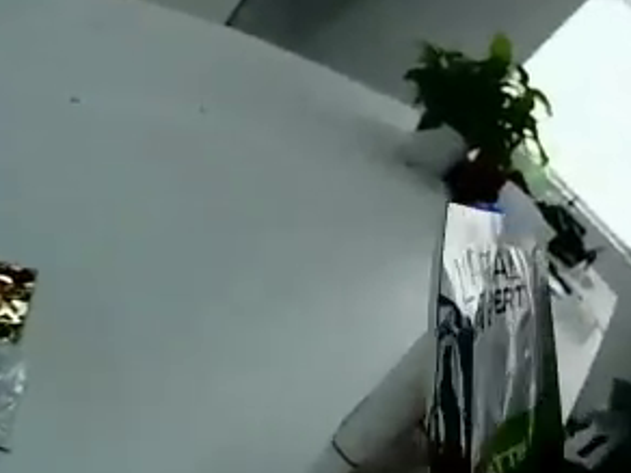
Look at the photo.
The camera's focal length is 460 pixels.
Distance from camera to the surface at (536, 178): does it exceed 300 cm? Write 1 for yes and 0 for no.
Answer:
0
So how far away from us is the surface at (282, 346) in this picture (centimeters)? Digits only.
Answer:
35.0
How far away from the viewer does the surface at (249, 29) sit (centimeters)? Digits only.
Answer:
321.3
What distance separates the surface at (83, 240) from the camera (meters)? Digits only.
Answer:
0.319
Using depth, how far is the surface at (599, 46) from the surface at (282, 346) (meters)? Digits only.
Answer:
2.499
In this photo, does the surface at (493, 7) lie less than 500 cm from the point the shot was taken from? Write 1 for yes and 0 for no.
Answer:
1
